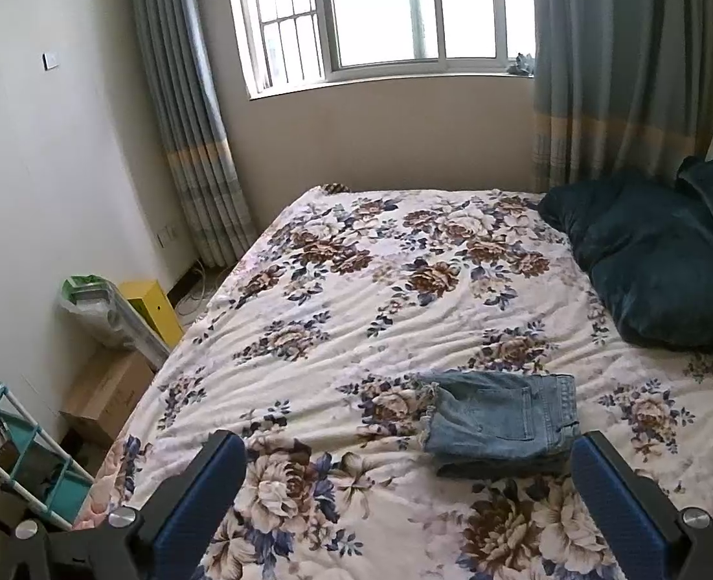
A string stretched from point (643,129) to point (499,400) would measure 1498 mm.
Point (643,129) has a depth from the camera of 1336 mm.
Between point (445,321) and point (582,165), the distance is 1130 mm.
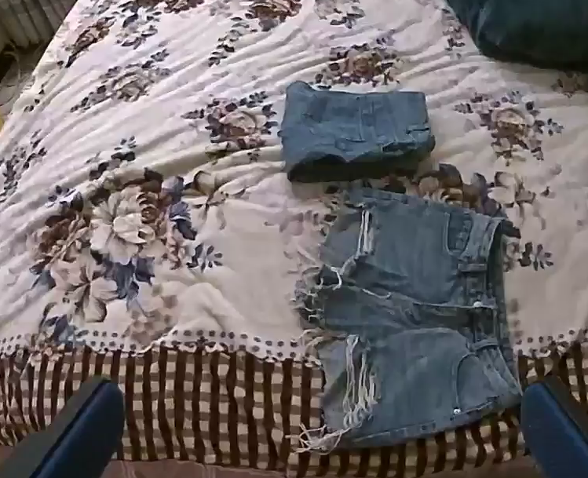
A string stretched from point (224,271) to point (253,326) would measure 115 mm.
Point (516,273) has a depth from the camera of 771 mm.
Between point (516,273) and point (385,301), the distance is 241 mm.
